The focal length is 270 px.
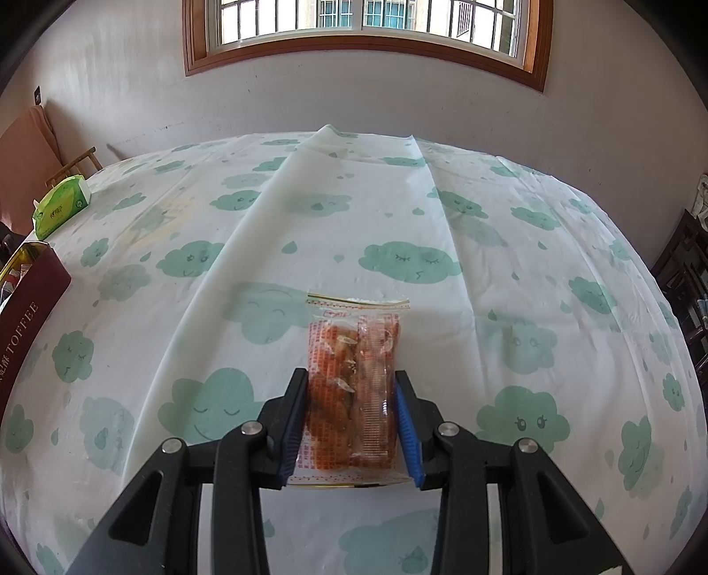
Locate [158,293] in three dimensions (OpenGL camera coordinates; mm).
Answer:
(-139, 9, -164)

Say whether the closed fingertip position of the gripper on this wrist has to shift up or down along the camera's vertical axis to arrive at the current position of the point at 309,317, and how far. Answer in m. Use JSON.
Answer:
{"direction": "up", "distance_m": 0.030}

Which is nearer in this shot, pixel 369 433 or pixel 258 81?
pixel 369 433

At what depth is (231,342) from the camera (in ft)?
0.47

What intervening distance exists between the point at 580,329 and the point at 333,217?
8.84 inches

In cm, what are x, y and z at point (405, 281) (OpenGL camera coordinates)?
(3.8, 1.7, -17.6)

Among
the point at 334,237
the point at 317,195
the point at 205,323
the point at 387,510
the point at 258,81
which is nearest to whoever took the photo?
the point at 387,510

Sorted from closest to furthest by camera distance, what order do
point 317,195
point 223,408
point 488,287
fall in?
point 223,408 < point 488,287 < point 317,195

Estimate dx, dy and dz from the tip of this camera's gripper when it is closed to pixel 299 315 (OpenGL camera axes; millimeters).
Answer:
(-29, 31, -27)

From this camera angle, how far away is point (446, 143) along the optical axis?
3.010ft

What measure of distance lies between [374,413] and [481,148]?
119.0cm

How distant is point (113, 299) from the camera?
159 millimetres

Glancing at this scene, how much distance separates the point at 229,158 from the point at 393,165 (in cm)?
24.1

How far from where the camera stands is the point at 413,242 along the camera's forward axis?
0.20 meters

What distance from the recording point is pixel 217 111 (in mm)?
895

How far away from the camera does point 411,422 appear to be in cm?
8.3

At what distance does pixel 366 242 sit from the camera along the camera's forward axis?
0.661 feet

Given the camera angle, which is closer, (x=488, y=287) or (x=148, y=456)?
(x=148, y=456)

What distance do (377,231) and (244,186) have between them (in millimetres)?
168

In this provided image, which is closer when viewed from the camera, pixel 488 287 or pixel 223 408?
pixel 223 408

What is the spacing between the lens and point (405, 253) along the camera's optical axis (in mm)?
194

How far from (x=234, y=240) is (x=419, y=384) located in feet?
0.53

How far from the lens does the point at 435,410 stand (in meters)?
0.09

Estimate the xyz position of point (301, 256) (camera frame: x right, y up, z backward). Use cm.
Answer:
(-3.4, 3.6, -19.0)

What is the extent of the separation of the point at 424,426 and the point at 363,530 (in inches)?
2.25

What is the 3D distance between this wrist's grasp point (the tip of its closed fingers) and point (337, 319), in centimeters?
3.2

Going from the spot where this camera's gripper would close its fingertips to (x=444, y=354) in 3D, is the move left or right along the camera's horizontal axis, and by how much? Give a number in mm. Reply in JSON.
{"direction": "right", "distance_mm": 51}
